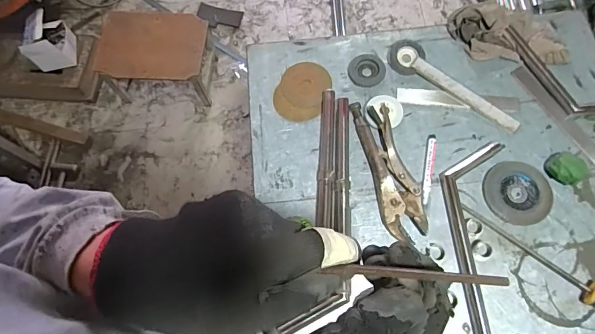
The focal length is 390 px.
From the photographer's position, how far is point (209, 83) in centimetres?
166.3

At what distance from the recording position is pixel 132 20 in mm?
1534

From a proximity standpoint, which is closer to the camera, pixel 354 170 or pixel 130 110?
pixel 354 170

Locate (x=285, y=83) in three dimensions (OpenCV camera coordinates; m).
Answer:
(-0.019, -0.141, 0.657)

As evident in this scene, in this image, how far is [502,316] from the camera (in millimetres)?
524

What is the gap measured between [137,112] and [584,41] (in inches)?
60.58

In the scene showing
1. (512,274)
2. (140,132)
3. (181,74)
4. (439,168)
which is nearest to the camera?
(512,274)

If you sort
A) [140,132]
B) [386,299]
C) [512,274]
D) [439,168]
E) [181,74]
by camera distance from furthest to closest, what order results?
[140,132] > [181,74] > [439,168] > [512,274] > [386,299]

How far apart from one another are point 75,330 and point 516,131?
2.025 ft

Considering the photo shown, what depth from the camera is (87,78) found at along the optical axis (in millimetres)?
1585

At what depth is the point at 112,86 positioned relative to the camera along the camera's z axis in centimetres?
166.8

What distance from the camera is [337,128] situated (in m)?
0.608

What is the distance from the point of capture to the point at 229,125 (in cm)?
164.4

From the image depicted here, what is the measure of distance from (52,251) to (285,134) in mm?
397

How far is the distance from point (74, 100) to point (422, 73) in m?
1.556

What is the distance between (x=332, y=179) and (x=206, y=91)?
1134mm

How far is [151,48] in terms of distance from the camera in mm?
1478

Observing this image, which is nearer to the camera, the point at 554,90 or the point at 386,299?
the point at 386,299

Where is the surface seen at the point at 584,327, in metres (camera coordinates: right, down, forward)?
(0.379, 0.212, 0.514)

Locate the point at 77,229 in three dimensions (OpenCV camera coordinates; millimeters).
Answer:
(-154, 43, 284)

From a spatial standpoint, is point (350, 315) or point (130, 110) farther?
point (130, 110)

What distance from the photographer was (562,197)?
57.2cm

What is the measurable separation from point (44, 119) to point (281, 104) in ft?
4.731
